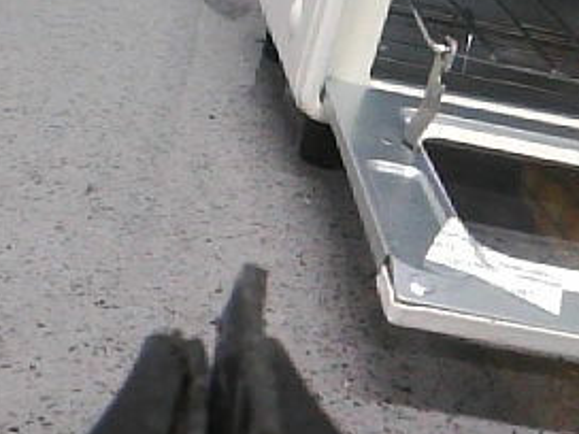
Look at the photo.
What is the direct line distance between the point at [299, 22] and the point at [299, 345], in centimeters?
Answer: Around 17.0 centimeters
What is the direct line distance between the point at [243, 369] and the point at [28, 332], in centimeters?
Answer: Around 17.9 centimeters
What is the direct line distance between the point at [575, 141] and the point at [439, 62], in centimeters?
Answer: Around 7.2 centimeters
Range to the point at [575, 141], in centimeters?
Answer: Around 41.5 centimeters
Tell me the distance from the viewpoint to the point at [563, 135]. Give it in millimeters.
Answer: Around 419 millimeters
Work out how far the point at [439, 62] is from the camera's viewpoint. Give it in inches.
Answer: Around 14.9 inches
